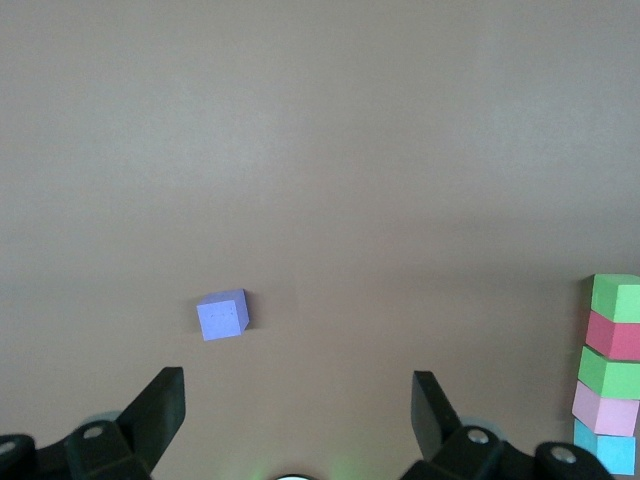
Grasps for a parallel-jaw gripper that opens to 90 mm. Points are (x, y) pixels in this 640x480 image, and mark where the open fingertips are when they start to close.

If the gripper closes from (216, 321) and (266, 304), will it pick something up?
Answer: No

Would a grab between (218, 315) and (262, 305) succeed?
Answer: No

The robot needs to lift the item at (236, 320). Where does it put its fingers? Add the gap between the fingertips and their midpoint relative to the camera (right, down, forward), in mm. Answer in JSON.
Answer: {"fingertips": [[225, 286], [234, 338]], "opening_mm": 90, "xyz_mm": [-153, 112, 636]}

